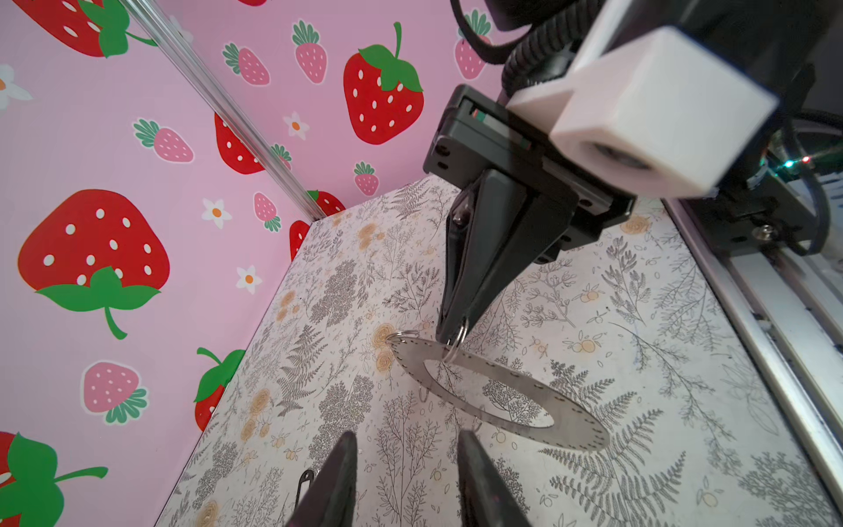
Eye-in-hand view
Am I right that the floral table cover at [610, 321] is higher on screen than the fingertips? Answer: Yes
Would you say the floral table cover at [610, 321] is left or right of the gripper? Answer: Right
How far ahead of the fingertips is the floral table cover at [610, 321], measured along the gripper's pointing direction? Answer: 18.5 centimeters
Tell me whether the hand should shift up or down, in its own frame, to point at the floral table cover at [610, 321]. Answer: Down
